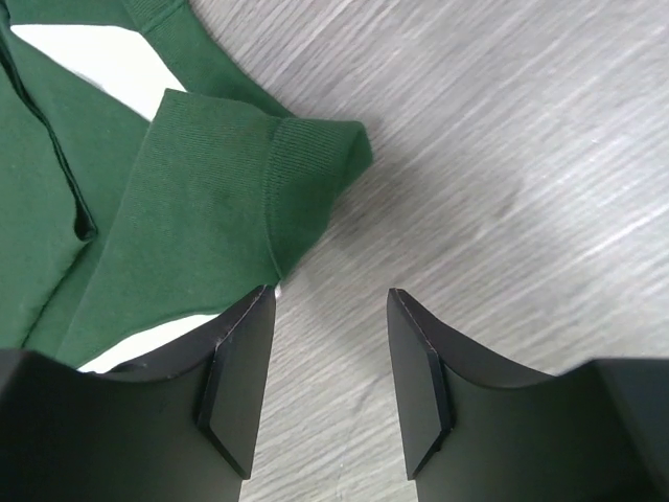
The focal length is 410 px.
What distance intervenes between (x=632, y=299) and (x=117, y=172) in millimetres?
229

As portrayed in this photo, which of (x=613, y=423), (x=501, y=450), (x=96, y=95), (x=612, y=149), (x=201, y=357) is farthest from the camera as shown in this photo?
(x=96, y=95)

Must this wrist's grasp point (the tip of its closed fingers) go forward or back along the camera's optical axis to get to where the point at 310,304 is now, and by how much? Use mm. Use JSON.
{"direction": "forward", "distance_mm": 38}

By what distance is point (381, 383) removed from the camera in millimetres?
185

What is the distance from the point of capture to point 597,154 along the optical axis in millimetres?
143

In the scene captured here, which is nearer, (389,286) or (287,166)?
(287,166)

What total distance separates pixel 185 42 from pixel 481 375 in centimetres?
18.1

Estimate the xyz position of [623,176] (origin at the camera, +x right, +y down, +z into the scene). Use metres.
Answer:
(0.101, -0.026, 0.142)

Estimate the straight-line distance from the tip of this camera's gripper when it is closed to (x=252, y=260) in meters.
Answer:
0.043

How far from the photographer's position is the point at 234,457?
95 mm

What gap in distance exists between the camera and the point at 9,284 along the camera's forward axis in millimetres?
240

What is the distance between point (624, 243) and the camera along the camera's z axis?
0.146 meters

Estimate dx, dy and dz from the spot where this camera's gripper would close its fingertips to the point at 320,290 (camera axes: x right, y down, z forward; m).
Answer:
(-0.004, 0.000, 0.036)

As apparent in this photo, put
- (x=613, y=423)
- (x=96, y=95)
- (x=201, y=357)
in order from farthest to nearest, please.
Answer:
(x=96, y=95), (x=201, y=357), (x=613, y=423)

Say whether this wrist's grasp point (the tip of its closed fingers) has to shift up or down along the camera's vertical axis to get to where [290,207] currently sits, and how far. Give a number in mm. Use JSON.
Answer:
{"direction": "up", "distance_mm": 34}

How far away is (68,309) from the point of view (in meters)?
0.231

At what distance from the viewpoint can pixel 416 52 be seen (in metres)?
0.154

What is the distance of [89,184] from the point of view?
7.98 inches

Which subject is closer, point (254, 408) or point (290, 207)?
point (254, 408)

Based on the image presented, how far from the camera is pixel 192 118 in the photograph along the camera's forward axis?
15.9cm

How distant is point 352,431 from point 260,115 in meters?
0.147

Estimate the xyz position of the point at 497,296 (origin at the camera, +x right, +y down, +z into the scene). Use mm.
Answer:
(64, 18, 162)

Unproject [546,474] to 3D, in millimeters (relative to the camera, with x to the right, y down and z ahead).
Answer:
(24, 25, 46)

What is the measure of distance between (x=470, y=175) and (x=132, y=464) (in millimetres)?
141

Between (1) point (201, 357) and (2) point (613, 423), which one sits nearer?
(2) point (613, 423)

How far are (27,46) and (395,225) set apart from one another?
20.9 cm

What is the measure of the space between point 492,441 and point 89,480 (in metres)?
0.051
